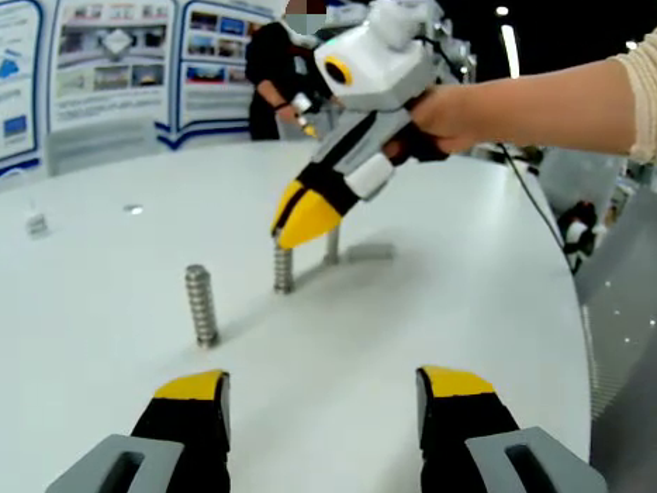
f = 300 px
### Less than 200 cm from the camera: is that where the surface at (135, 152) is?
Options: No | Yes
Yes

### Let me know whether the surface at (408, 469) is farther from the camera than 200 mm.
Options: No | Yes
No

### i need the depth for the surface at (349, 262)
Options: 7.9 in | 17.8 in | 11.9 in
11.9 in

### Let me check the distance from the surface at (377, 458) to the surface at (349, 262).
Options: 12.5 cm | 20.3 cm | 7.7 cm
20.3 cm

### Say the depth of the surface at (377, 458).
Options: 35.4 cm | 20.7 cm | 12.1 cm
12.1 cm

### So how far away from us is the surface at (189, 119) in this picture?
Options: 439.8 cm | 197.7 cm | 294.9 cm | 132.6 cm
197.7 cm

